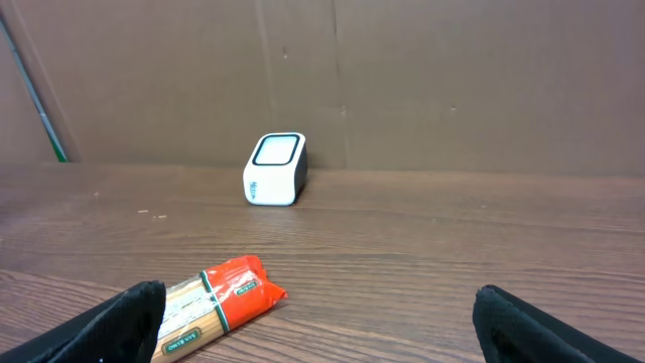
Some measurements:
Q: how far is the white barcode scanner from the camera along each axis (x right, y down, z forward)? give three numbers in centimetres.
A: (-7.2, -0.3, 52.7)
